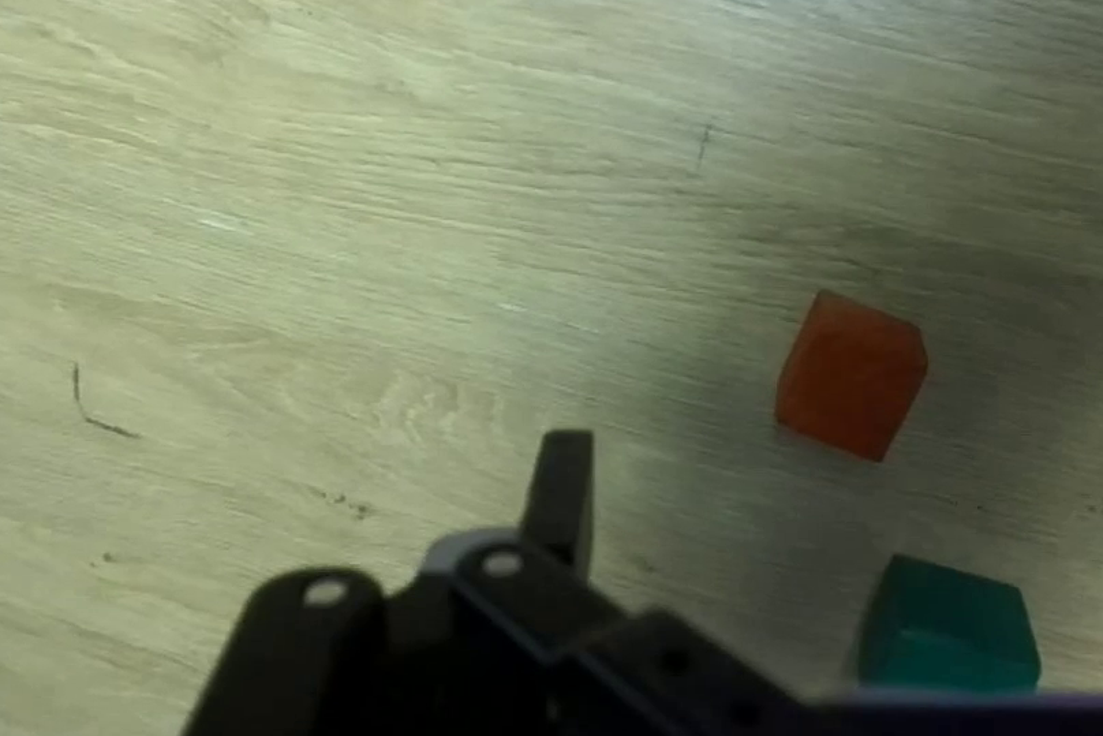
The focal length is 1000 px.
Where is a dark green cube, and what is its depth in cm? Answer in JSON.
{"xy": [953, 630], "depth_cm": 35.6}
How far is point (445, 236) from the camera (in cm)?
37.4
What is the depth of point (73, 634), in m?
0.487
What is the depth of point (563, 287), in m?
0.374
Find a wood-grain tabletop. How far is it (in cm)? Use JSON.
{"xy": [221, 201], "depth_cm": 38.4}
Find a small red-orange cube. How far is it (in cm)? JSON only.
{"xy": [852, 377], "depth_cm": 33.7}
